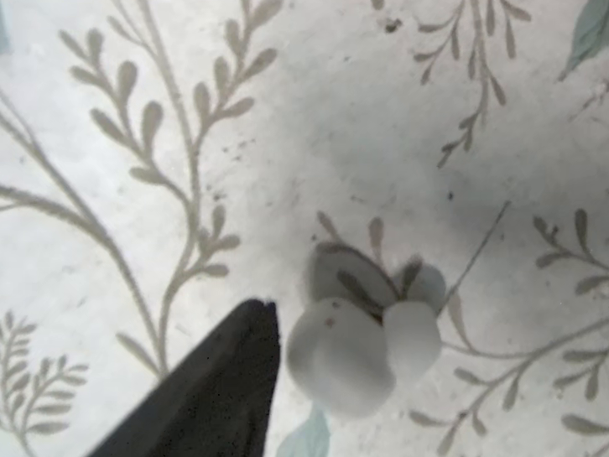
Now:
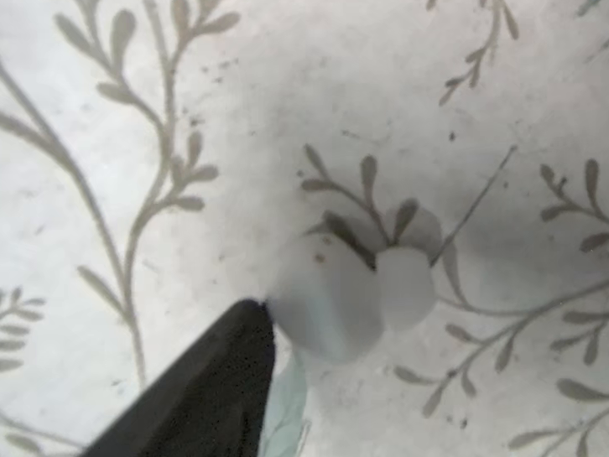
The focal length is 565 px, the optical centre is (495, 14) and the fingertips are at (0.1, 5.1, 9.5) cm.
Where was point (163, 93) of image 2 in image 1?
[189, 173]
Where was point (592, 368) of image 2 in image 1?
[594, 403]
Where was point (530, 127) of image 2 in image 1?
[521, 182]
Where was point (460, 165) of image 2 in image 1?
[460, 221]
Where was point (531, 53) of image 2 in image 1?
[518, 116]
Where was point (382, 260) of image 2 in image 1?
[390, 315]
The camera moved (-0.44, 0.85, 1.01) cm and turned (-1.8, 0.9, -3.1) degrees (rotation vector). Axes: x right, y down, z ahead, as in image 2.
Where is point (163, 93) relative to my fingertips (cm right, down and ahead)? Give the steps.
Same point in image 1: (189, 173)
Lens distortion: small, but non-square pixels can throw off triangulation
Depth by eye ≈ 9.1 cm
Right of the camera = (x - centre x) * depth / focal length = (163 - 495) * 9.1 / 565 = -5.3 cm
Down from the camera = (y - centre y) * depth / focal length = (93 - 14) * 9.1 / 565 = 1.3 cm
From the fingertips = (right, down, depth) - fingertips = (-5.3, 1.3, 9.1) - (0.1, 5.1, 9.5) = (-5.4, -3.8, -0.4) cm
Between the fingers? no
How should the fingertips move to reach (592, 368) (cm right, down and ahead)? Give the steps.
Same point in image 1: (594, 403)
Lens distortion: small
With the camera's turn undone = (594, 403) rotated by (1.8, -0.9, 3.1) degrees = (563, 381)
Parallax in x = 563 - 592 = -29 px
Pixels from centre = 563 - 495 = 68 px
Depth = (focal length * move right - pixels from centre * move ahead) / parallax = (565 * (-0.44) - 68 * 1.01) / (-29) = (-248.6 - 68.68) / (-29) = -317.28 / (-29) = 10.9 cm
Right of the camera ≈ 1.9 cm
Down from the camera ≈ 6.3 cm
From the fingertips = (right, down, depth) - fingertips = (1.9, 6.3, 10.9) - (0.1, 5.1, 9.5) = (1.8, 1.2, 1.4) cm
Between the fingers? no
